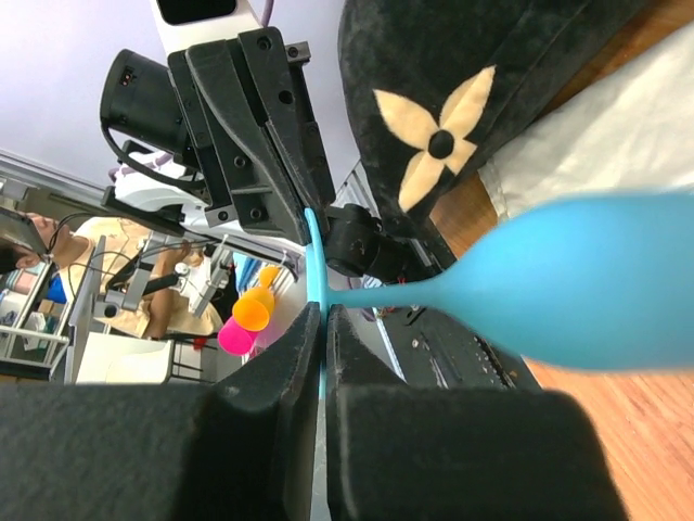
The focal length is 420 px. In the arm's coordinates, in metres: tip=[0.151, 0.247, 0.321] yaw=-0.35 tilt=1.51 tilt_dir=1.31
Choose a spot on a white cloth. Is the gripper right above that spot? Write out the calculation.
White cloth: pixel (622, 135)
Where the gripper would land: (682, 428)
Offset right in the picture ≈ 0.057 m, ignoring height (the point only appears left of the landing spot because of the viewpoint)
Offset up in the picture ≈ 0.251 m
Picture right, in the arm's axes = (cos(yaw), sin(yaw)) = (cos(-0.35), sin(-0.35)) = (0.939, -0.343)
Picture up, in the arm's axes = (-sin(yaw), cos(yaw)) = (0.343, 0.939)
Move = offset right · picture right + offset up · picture up = 0.057 · (0.939, -0.343) + 0.251 · (0.343, 0.939) = (0.140, 0.216) m
New position = tip + move = (0.151, 0.247) + (0.140, 0.216) = (0.291, 0.463) m
Length of the move = √(0.140² + 0.216²) = 0.257 m
Lined up (within 0.02 m)? 0.257 ≥ 0.02, so no
